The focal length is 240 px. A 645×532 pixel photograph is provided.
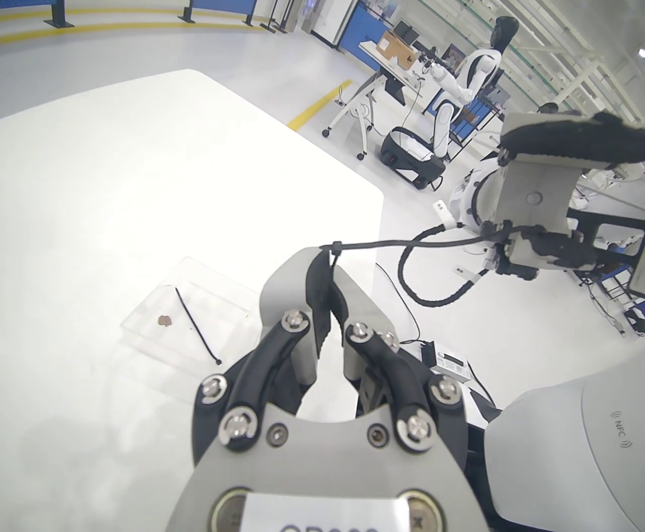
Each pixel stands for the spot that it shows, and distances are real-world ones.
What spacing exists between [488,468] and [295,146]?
2.472 ft

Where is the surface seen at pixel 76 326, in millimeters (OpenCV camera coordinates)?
(-233, 55, 209)

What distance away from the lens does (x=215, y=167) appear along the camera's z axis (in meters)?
0.421

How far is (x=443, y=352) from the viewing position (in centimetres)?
125.0

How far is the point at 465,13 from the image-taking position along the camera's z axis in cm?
385.4

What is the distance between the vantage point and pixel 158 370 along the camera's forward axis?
0.727 feet

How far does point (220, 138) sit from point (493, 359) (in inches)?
83.64

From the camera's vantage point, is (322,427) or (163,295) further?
(163,295)

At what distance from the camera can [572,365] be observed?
7.144 ft

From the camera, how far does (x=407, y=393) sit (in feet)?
0.218

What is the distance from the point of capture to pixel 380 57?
1.816 m

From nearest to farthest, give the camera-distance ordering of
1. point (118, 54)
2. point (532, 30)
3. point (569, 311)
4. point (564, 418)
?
point (564, 418), point (118, 54), point (569, 311), point (532, 30)

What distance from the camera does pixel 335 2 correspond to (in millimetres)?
4162

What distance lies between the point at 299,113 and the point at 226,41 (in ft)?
4.494

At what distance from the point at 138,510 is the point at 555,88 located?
7.032 metres

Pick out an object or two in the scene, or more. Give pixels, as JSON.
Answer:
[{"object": "black zip tie", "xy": [334, 246]}, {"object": "clear tray", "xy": [217, 293]}]

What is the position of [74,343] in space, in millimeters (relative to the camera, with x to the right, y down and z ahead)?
(-227, 69, 201)
